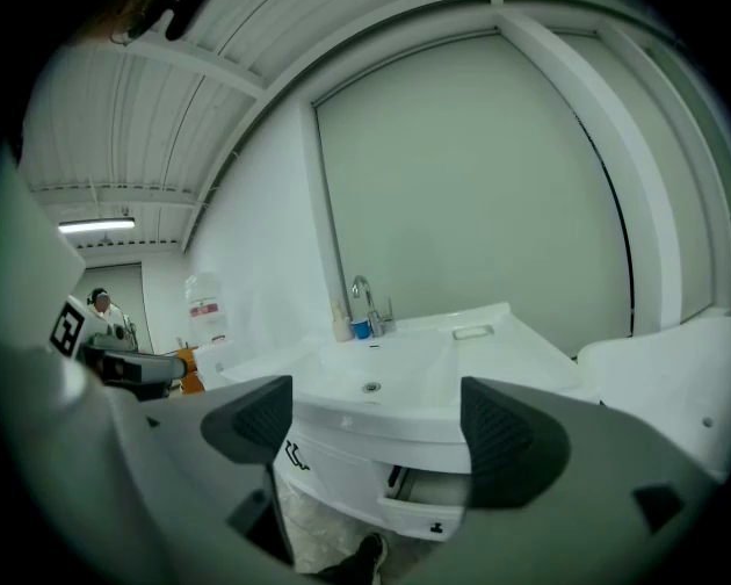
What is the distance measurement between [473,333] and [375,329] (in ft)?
1.22

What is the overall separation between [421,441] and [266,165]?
1.76 m

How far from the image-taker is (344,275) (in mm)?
1005

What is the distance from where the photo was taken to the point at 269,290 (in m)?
1.16

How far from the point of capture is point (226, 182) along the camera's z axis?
153.9cm

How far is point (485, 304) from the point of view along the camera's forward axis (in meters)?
0.68

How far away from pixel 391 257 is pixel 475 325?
495mm

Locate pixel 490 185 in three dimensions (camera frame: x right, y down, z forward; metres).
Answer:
(0.552, -0.476, 0.606)

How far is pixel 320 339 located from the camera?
86.2 centimetres

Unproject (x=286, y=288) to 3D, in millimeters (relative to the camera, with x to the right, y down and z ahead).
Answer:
(-503, -25, 1053)

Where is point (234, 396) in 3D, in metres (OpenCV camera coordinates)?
(-0.051, 0.040, 0.053)

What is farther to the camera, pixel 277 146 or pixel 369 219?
pixel 277 146

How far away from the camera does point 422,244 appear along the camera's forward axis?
782 millimetres

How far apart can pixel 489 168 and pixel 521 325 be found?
27.04 inches

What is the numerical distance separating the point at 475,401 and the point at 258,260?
1465mm

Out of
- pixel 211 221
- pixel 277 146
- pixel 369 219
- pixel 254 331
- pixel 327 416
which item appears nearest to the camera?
pixel 327 416

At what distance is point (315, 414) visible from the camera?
0.31m

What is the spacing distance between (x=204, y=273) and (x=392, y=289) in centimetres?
126.5

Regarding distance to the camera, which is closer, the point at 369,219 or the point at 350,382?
the point at 350,382

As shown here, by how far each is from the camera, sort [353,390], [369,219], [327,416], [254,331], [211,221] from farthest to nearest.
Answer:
[211,221] > [254,331] > [369,219] > [353,390] > [327,416]

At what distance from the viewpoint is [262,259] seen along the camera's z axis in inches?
46.12

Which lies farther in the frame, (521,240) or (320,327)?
(320,327)

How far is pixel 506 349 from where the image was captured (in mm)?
332
